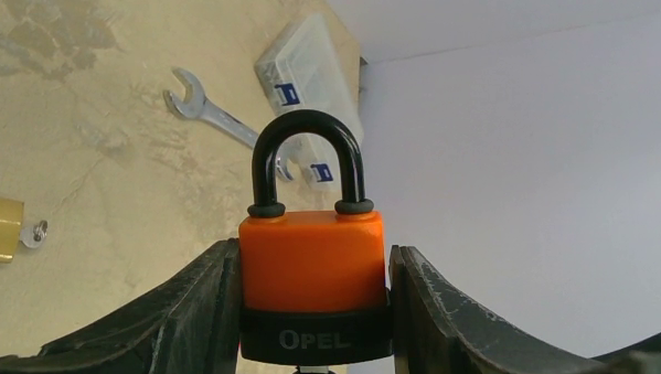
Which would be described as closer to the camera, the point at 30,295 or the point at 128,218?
the point at 30,295

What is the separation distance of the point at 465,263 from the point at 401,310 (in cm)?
65.8

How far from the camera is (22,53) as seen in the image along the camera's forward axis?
0.305m

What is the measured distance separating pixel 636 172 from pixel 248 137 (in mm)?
549

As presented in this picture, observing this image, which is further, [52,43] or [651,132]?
[651,132]

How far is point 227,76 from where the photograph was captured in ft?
1.635

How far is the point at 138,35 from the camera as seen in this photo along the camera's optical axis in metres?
0.392

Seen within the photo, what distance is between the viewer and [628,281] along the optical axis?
2.078 ft

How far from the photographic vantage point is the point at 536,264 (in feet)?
2.266

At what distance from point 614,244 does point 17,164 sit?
69.8cm

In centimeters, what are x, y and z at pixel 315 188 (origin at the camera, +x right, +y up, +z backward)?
(-2.0, -0.1, -64.2)

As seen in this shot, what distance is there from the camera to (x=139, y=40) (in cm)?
39.3

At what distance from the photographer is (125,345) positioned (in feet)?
0.235

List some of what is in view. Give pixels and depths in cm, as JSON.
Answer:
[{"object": "orange padlock", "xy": [311, 266], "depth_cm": 12.9}]

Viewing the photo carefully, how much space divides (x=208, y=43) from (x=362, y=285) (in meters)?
0.405

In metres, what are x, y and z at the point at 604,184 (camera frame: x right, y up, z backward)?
(0.401, 0.003, -0.677)

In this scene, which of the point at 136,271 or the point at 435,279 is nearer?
the point at 435,279

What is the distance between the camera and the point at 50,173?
0.319m
